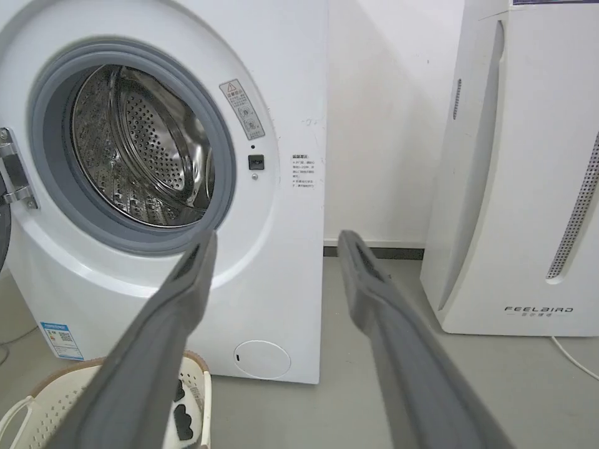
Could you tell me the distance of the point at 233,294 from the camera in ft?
1.71

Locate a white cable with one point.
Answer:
(591, 375)

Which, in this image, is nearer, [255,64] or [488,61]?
[255,64]

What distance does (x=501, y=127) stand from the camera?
0.52 m

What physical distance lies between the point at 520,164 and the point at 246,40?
484mm

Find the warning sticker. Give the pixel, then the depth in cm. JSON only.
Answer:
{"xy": [243, 108], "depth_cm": 40.0}

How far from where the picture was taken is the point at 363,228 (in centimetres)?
100.0

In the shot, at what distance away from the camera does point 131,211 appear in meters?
0.73

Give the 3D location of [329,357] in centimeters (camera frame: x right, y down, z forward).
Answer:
(6.7, 30.2, 71.0)

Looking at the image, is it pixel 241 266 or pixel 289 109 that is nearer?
pixel 289 109

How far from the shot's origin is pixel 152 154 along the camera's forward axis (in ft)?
2.67

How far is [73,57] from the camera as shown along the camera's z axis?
1.251 feet

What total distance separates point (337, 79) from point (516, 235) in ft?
1.80

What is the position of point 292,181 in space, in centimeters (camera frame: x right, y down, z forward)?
(-1.0, -5.9, 42.3)

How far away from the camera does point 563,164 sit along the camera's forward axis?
530 millimetres

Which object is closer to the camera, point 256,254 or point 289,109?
point 289,109

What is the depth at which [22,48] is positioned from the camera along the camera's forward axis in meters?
0.38

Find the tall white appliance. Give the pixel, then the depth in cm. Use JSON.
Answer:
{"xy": [536, 186], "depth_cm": 55.4}

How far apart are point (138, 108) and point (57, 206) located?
0.40 m

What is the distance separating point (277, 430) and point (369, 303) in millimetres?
601
